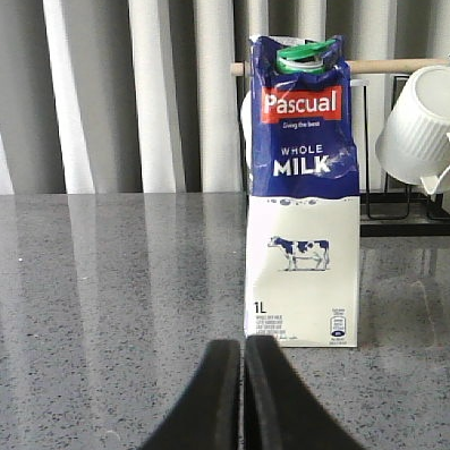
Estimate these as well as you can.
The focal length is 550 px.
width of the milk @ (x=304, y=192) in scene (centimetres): 7
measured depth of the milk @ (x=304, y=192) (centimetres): 33
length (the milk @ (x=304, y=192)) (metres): 0.19
